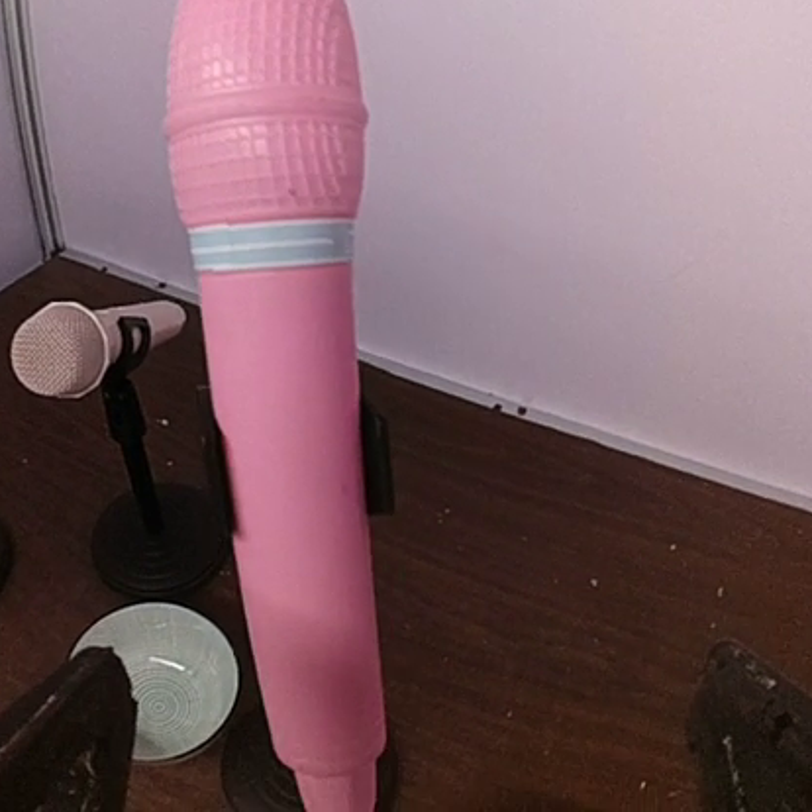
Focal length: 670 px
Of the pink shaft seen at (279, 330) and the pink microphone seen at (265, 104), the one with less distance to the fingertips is the pink shaft.
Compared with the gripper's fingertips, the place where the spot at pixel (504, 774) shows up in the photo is lower.
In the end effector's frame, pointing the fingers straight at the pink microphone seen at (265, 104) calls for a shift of 0.03 m to the left and 0.08 m up.
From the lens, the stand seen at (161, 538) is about 0.48 m away.
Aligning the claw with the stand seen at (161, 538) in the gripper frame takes 0.19 m to the left and 0.25 m down.
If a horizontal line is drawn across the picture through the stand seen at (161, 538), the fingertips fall below it.
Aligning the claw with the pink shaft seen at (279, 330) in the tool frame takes 0.03 m to the left and 0.04 m up.
